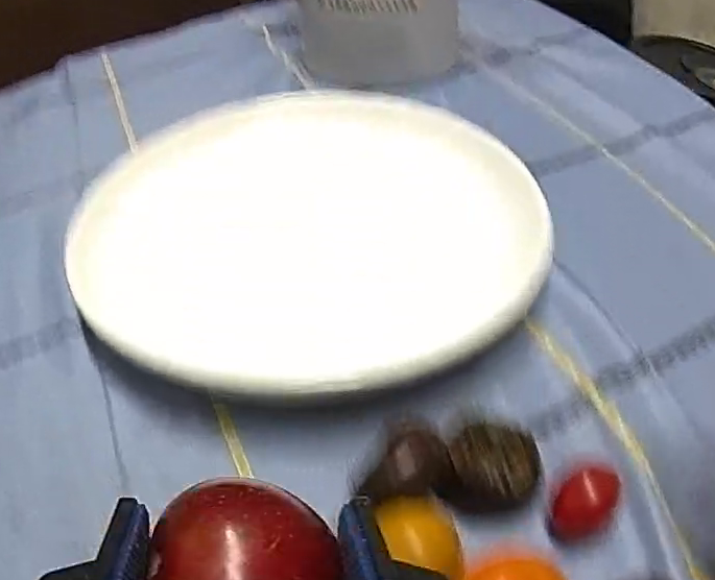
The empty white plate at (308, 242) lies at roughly 0.360 meters from the camera.
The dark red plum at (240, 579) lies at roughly 0.091 meters from the camera.
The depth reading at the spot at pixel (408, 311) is 0.317 meters.
